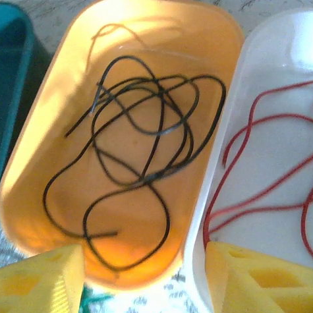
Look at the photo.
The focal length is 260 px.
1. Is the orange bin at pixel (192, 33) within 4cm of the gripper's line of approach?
no
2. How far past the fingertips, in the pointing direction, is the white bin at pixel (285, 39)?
16.7cm
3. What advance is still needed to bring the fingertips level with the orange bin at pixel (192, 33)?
20.2cm
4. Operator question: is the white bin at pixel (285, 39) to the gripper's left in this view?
no
